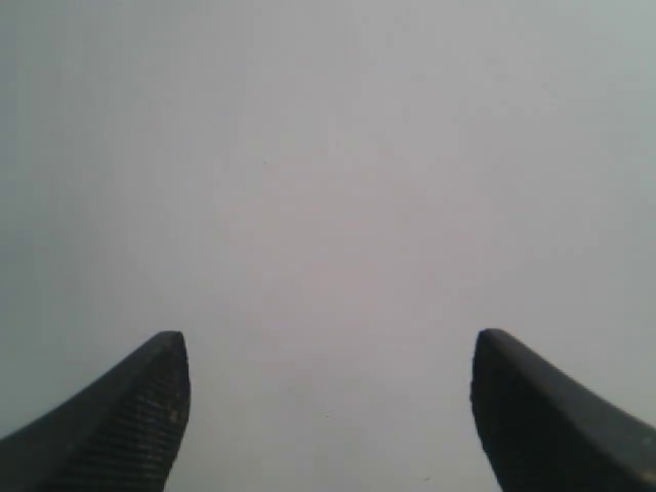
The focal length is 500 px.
Question: Distance of the spot at (515, 373) from the lens in centimetres? Round it. Number only.
Answer: 10

Question: Using depth, how far is the spot at (457, 244) from the spot at (282, 366) in centimetres? Round it. Number only.
Answer: 30

Question: Depth to the spot at (72, 124), please. Give it in centimetres. Round it. Number only.
Answer: 74

Question: Checking: how far is the spot at (607, 376) from my camera right now in centimetres? Round it. Number only.
Answer: 62

Question: Depth check: which is nearer the camera, the spot at (457, 244) or the spot at (170, 369)?
Answer: spot at (170, 369)

